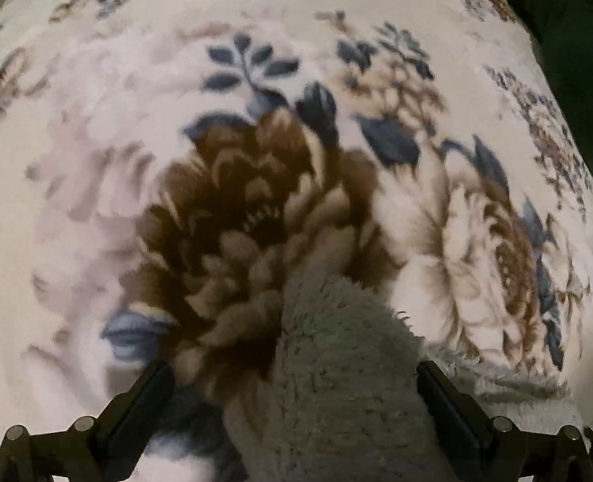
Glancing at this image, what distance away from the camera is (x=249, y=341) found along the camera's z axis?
0.129 metres

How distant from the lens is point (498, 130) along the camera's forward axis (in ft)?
0.733

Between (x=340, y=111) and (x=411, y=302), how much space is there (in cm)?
12.6

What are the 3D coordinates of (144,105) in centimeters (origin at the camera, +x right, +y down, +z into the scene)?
(-9.3, -8.8, 15.0)

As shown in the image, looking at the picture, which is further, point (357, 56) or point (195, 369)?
point (357, 56)

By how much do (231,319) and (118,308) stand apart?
2.26 inches

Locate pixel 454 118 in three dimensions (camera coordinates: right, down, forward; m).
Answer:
(0.135, -0.110, 0.208)

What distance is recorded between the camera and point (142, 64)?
0.514ft

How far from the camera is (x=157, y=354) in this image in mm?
118

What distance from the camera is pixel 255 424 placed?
0.388ft

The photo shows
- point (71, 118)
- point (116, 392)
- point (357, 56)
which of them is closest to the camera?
point (116, 392)

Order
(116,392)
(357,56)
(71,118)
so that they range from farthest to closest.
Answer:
(357,56) > (71,118) > (116,392)

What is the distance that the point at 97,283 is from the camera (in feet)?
0.391

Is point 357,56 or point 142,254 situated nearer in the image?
point 142,254

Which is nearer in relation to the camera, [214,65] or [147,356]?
[147,356]

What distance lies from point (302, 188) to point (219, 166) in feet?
0.151

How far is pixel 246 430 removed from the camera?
0.117 m

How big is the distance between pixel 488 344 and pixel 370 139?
15.9 cm

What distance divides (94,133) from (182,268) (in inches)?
4.23

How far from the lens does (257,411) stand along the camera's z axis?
120 millimetres

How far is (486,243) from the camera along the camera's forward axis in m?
0.180

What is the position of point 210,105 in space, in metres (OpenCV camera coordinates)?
(-0.051, -0.084, 0.158)

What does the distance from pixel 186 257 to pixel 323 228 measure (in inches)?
2.79
